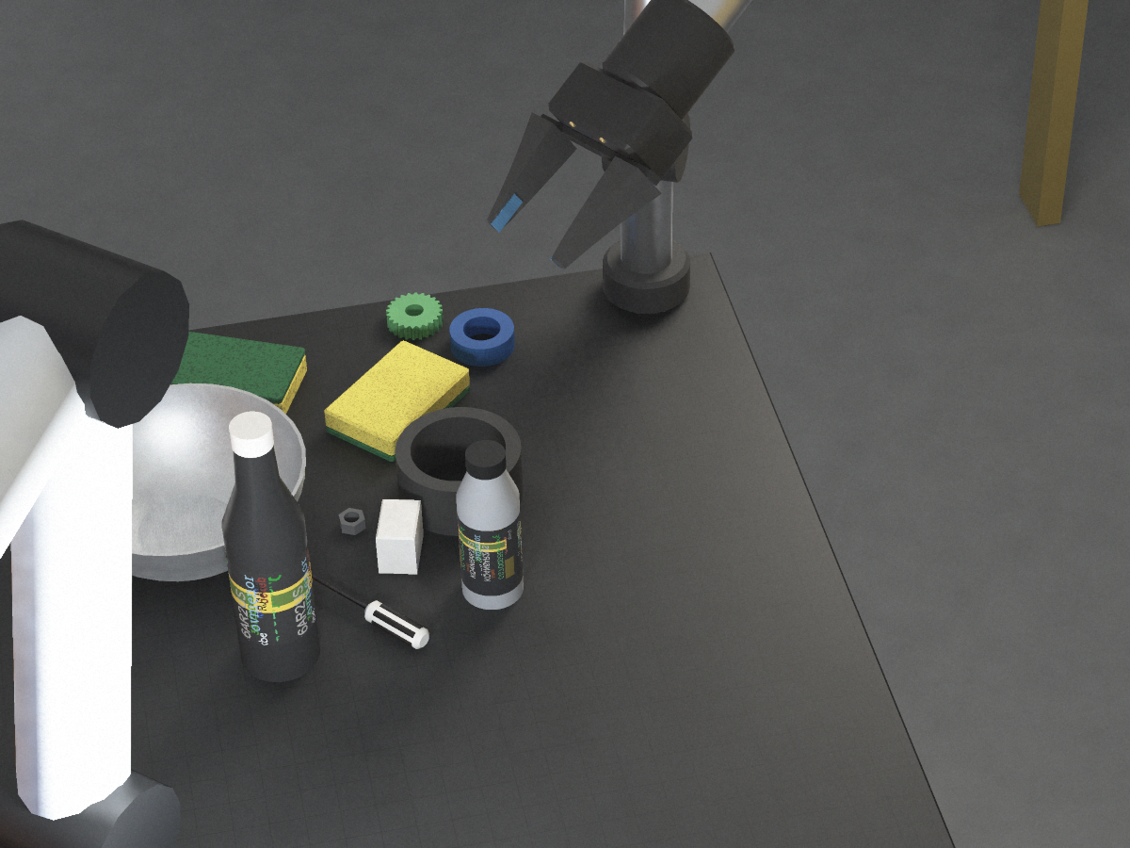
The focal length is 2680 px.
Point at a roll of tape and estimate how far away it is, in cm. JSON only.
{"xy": [482, 348], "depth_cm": 226.8}
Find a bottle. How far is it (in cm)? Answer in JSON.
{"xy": [489, 529], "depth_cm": 200.7}
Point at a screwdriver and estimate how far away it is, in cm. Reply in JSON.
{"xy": [388, 620], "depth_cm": 203.5}
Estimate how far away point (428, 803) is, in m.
1.921
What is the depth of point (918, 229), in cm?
392.4
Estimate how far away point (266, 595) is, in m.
1.951
